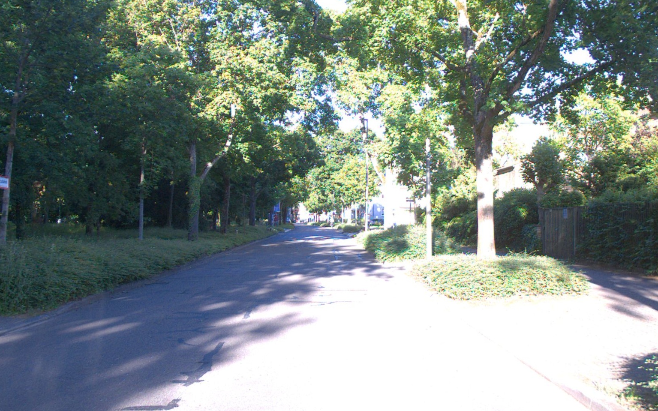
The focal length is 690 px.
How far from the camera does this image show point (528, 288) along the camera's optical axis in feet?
42.5

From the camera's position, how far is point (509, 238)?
93.3ft

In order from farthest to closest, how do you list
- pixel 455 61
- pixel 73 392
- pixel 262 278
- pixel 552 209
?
pixel 552 209 > pixel 262 278 > pixel 455 61 > pixel 73 392

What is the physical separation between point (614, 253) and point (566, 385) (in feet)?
43.1

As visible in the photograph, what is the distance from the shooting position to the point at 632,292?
1295 cm

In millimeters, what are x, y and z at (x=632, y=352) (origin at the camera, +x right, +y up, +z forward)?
(3436, -1595, 7733)

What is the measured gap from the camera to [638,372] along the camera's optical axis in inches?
269

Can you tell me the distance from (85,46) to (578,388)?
46.1ft

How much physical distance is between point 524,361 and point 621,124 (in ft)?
74.5

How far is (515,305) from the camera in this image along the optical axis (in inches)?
473

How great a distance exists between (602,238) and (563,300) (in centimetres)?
802

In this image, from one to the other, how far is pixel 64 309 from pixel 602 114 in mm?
21603

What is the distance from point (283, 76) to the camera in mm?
32933

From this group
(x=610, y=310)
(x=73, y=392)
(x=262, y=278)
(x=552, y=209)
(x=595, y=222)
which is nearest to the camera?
(x=73, y=392)

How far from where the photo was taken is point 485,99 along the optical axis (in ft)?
52.8

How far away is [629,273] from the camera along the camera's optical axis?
54.3 feet

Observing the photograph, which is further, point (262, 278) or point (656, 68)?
point (262, 278)

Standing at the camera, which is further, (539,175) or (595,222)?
(539,175)

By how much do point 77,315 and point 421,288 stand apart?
24.9 feet

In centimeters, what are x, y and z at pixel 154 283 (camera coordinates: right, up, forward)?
(-449, -194, 1795)

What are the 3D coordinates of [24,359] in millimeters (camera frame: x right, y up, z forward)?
(-3559, -1718, 8156)

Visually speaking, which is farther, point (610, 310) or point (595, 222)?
point (595, 222)

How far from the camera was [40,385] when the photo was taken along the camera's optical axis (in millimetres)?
6873
